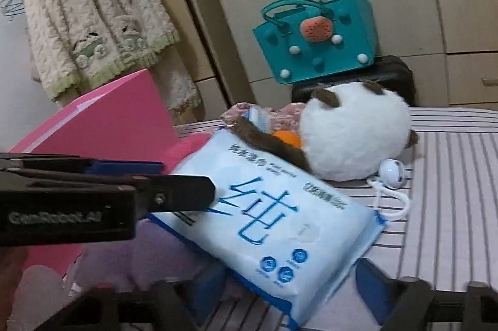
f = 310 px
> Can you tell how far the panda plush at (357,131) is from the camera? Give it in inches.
Estimated at 7.8 inches.
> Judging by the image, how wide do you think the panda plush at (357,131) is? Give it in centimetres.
That'd be about 7.8 centimetres.
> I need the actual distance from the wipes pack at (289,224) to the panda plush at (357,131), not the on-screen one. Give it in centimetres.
Straight line: 8.3 centimetres.
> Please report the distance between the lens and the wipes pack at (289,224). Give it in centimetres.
About 15.5 centimetres.
